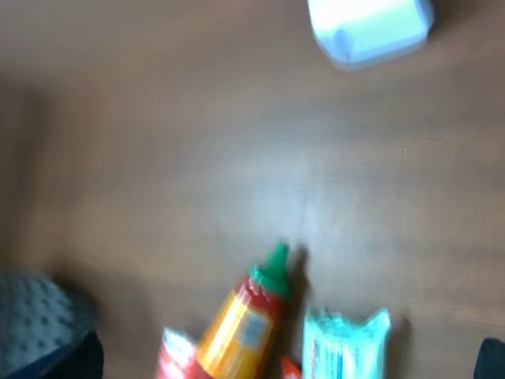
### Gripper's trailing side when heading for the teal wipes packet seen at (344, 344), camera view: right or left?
left

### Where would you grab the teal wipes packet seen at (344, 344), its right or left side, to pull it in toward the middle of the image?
left

